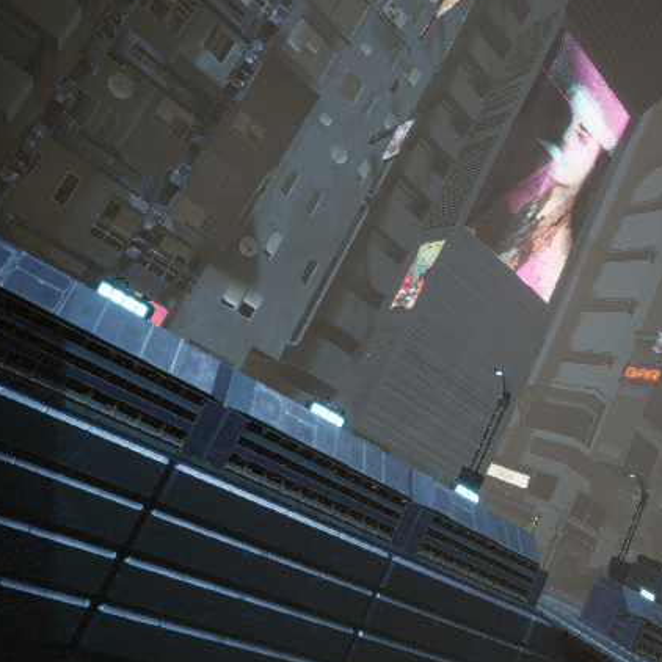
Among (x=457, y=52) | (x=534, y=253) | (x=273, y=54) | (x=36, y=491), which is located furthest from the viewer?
(x=534, y=253)

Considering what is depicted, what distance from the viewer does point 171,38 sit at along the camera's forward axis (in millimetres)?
21141

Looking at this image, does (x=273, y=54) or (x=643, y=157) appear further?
(x=643, y=157)

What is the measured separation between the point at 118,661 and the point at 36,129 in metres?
16.3

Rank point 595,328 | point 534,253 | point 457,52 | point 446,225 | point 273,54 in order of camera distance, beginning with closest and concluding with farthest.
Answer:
1. point 273,54
2. point 446,225
3. point 457,52
4. point 534,253
5. point 595,328

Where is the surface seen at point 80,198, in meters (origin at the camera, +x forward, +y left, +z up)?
(19.64, 9.84, 5.16)

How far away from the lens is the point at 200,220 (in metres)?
26.5

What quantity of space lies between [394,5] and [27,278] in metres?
24.8

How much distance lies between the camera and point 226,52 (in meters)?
22.4

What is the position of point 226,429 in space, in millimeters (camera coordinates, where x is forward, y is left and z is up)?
(10284, 2179, -2051)

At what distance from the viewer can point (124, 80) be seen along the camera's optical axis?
20.2m

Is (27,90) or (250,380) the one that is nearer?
(250,380)

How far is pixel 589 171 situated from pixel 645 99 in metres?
5.21

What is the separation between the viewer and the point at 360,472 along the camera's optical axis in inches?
476

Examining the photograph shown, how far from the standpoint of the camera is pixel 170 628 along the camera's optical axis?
30.9 feet

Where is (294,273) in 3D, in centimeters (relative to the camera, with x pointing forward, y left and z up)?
(2430, 181, 271)

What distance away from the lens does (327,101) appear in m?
24.8

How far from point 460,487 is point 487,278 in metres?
15.6

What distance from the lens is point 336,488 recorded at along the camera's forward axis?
39.0ft

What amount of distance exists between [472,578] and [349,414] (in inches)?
467

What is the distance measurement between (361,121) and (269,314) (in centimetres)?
1093

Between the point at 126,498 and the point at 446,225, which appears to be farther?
the point at 446,225

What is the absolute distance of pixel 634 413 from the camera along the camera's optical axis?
4681 cm
